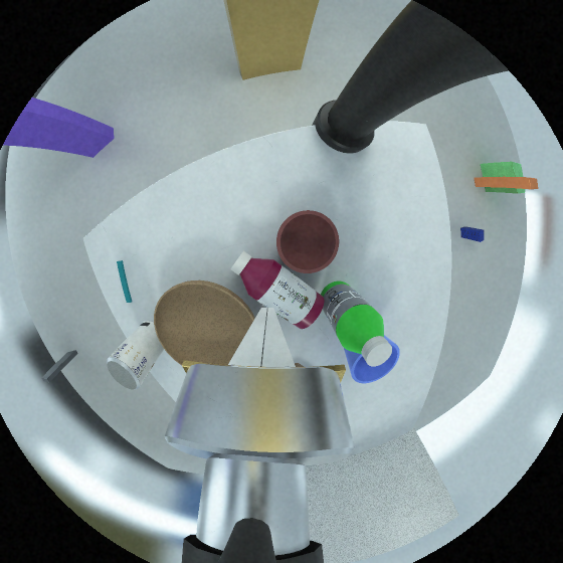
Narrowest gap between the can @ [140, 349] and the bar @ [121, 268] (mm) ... 44
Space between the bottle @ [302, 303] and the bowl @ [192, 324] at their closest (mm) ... 12
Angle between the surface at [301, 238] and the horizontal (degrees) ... 0
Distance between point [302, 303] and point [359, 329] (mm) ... 81
